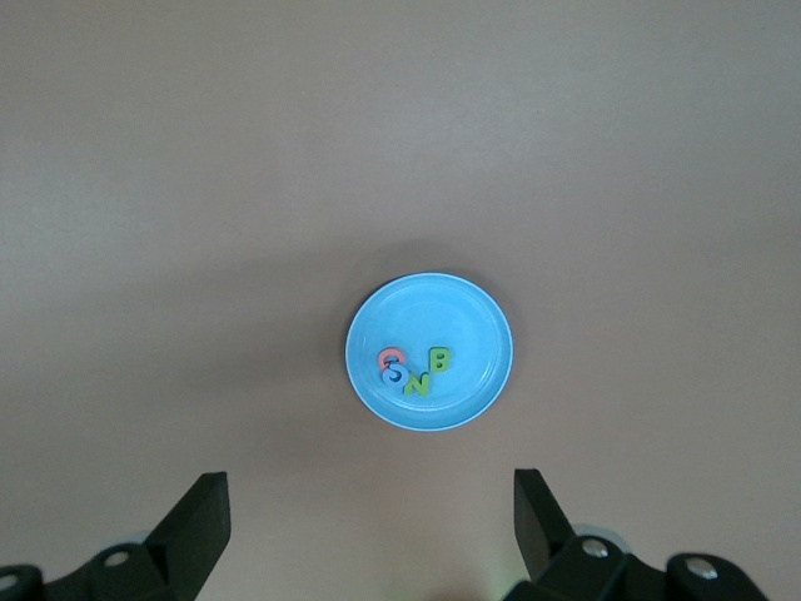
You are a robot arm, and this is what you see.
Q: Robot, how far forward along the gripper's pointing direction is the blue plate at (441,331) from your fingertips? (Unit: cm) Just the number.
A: 42
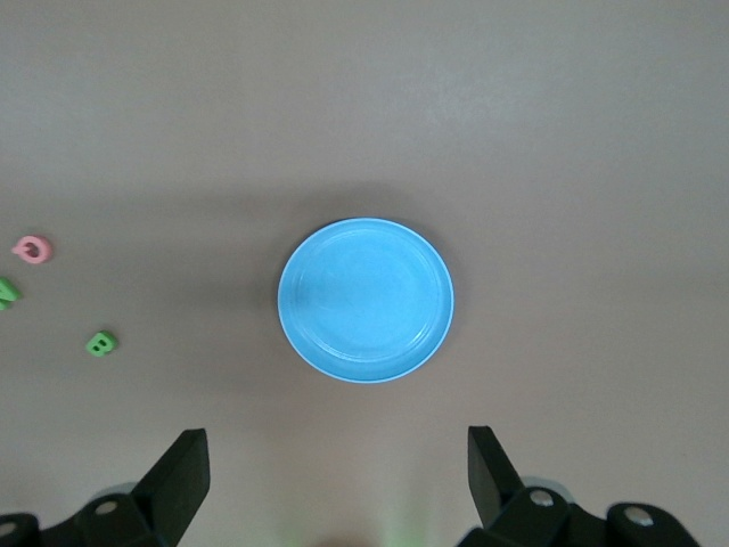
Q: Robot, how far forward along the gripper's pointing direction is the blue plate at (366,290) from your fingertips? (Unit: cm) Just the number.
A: 35
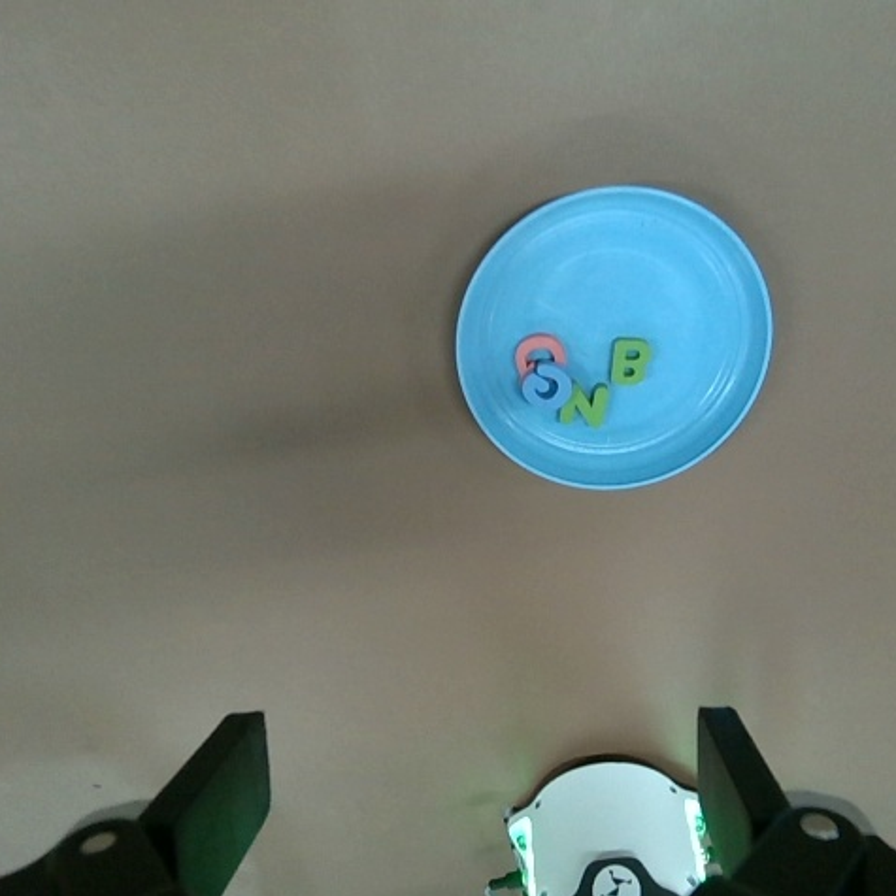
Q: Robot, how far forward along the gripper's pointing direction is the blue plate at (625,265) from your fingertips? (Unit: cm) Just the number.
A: 31
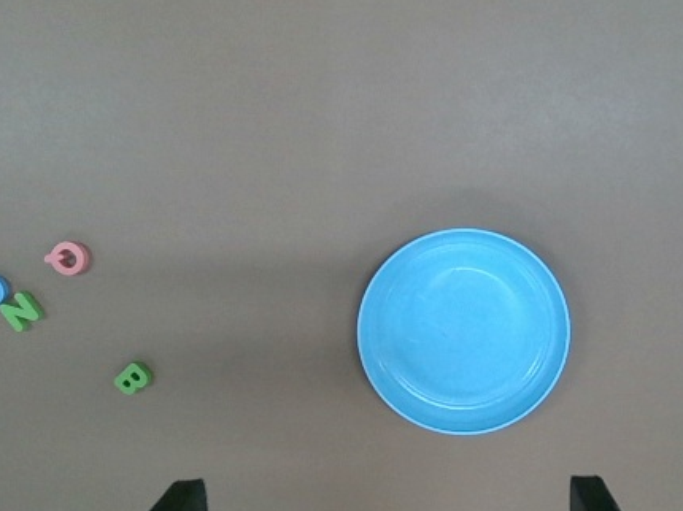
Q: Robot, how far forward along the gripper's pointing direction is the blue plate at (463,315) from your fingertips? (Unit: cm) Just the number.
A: 42
